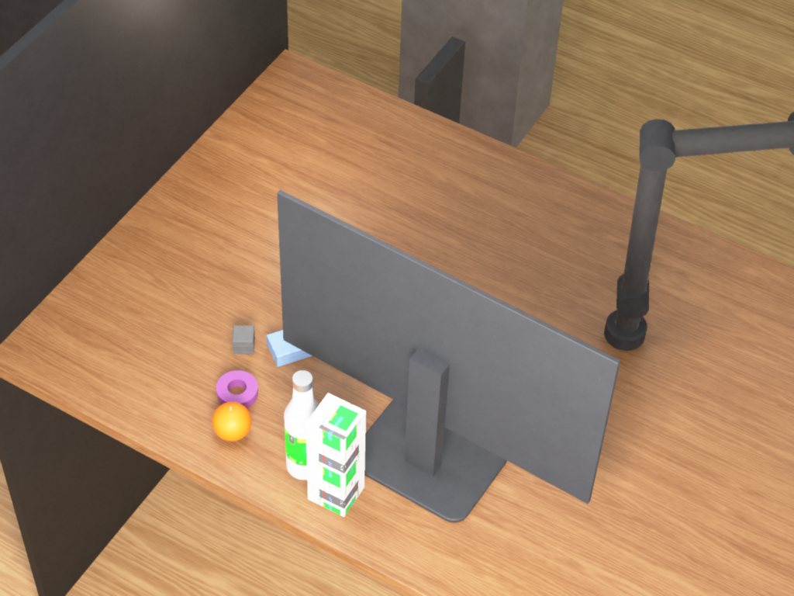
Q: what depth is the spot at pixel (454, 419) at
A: Somewhere near 2.53 meters.
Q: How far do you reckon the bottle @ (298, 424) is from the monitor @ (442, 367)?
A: About 0.25 meters apart.
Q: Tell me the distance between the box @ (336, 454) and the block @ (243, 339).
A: Around 0.38 meters.
